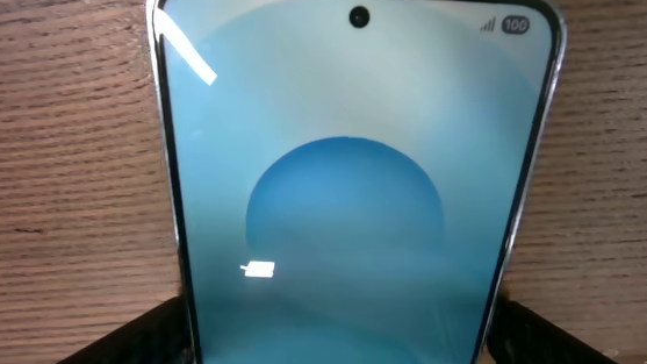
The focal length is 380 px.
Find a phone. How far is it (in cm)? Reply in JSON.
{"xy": [354, 92], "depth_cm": 6.9}
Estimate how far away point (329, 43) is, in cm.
6.7
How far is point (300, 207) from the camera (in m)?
0.077
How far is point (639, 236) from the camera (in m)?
0.089
